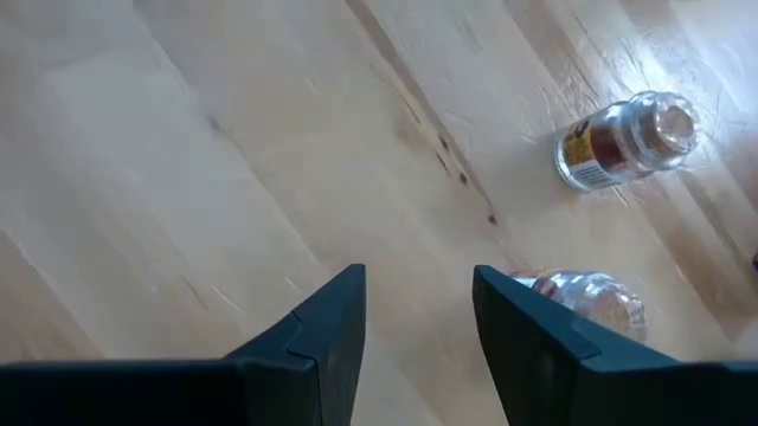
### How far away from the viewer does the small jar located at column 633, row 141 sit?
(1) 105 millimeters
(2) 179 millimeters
(2)

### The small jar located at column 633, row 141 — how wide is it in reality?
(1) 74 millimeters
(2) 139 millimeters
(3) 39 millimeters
(3)

